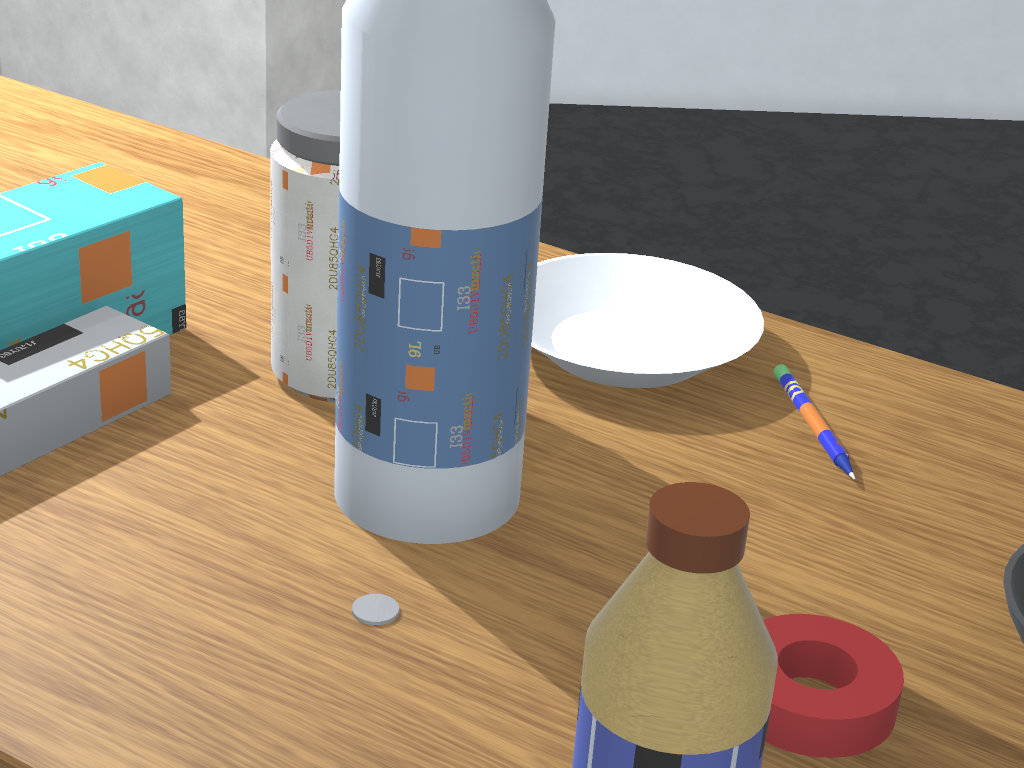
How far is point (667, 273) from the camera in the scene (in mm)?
1039

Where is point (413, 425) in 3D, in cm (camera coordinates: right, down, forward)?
(-4.3, 1.8, 78.7)

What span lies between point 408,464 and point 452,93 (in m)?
0.173

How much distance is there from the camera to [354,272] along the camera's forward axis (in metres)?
0.770

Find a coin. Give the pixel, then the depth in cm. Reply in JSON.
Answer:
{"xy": [375, 609], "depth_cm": 76.7}

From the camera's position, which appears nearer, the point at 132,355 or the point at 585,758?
the point at 585,758

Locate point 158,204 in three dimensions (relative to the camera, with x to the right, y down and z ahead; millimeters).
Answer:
(-184, -93, 937)

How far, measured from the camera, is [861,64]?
12.065 ft

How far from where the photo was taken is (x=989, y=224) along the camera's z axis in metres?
3.258

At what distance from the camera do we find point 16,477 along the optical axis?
84.4cm

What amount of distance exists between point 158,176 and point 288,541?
17.02 inches

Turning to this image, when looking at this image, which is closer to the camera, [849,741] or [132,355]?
[849,741]

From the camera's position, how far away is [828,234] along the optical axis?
3.174m

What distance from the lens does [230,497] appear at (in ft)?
2.756

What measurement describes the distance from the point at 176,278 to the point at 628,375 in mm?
248

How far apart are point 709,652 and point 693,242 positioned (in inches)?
102.54

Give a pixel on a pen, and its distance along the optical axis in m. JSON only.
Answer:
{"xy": [813, 419], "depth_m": 0.924}

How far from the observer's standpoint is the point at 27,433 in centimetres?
84.8

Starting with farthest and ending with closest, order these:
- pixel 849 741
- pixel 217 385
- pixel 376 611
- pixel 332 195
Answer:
1. pixel 217 385
2. pixel 332 195
3. pixel 376 611
4. pixel 849 741
